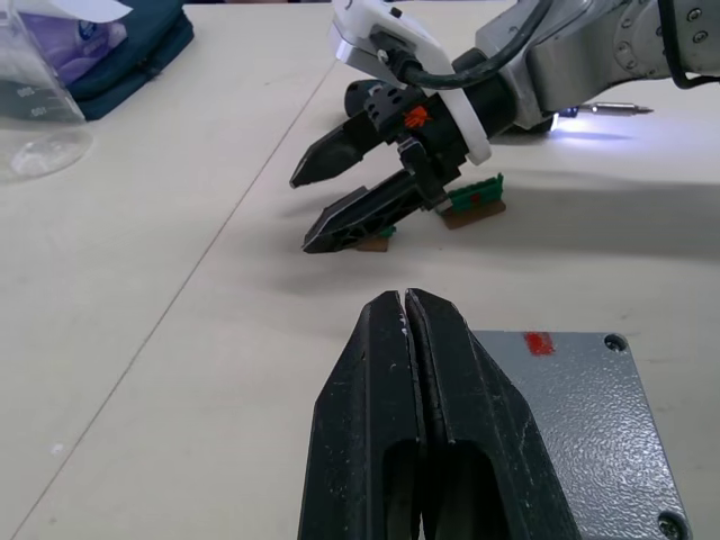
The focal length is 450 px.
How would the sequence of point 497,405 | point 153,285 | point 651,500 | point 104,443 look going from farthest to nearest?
point 153,285 → point 104,443 → point 651,500 → point 497,405

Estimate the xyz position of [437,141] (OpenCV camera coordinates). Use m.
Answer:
(0.041, -0.067, 0.235)

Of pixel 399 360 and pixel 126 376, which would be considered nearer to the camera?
pixel 399 360

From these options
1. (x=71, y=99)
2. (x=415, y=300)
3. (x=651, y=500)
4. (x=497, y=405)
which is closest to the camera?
(x=497, y=405)

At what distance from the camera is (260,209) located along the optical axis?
1.106 feet

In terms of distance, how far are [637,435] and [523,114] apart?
0.178m

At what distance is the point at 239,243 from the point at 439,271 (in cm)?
14.5

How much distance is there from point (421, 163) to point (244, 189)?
18.1 cm

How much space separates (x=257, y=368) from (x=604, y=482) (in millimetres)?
173

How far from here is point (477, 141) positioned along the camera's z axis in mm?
234

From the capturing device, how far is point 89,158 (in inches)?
17.61

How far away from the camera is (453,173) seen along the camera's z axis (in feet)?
0.815

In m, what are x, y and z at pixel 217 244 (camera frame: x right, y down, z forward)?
(-0.102, -0.016, 0.319)

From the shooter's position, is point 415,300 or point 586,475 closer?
point 415,300

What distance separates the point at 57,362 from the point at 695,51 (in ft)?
1.262

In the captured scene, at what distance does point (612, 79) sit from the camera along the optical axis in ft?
0.754

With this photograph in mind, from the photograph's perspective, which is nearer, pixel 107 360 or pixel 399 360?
pixel 399 360

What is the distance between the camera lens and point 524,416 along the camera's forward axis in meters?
0.063

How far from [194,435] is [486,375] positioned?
7.83 inches

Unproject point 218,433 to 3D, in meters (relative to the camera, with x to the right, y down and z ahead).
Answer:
(-0.071, 0.083, 0.222)

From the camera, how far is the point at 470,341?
0.072 metres

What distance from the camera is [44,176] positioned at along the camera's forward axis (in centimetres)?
44.2

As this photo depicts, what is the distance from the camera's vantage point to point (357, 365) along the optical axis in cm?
7.1
